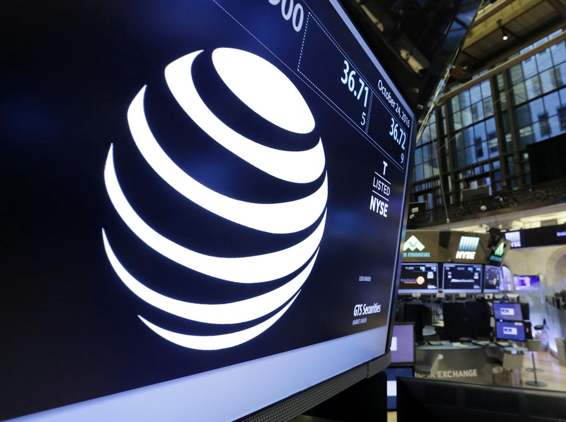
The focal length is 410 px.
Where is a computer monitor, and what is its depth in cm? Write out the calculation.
Location: (466, 319)
Endpoints: (444, 317), (489, 321)
Apparent size = √((489 − 444)² + (321 − 317)²) = 45 px
Physical size ≈ 48.0 cm
Distance = focal length × physical size / apparent size = 410 × 48.0 / 45 = 437.3 cm
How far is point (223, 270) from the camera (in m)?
0.95
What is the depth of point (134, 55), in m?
0.86
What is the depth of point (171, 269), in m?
0.89
